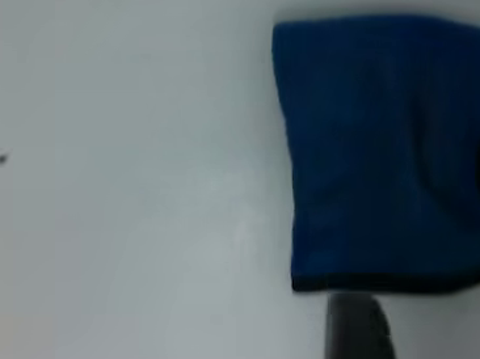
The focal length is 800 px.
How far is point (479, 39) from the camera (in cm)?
32.1
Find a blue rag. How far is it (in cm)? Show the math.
Pixel: (399, 102)
Edges: (420, 15), (443, 292)
Span in pixels = sqrt((443 - 420)^2 + (292 - 15)^2) = 278 px
Physical span ≈ 11.7 cm
Depth = focal length * physical span / span in pixels = 800 * 11.7 / 278 = 33.7 cm
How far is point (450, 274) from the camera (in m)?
0.34
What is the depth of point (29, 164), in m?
0.34
